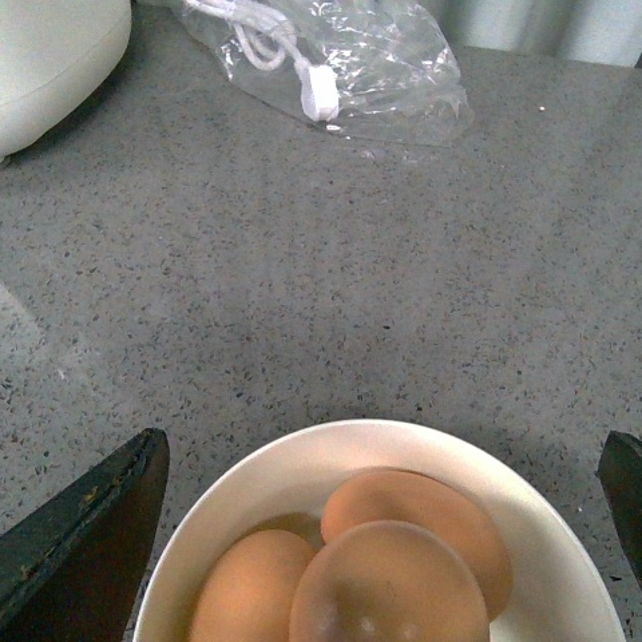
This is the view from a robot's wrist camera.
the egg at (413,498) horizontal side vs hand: right
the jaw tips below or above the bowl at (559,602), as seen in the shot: above
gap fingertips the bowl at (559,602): 8.2 cm
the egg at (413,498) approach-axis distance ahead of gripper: 2.9 cm
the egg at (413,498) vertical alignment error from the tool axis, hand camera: down 4.5 cm
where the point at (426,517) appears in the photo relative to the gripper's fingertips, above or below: below
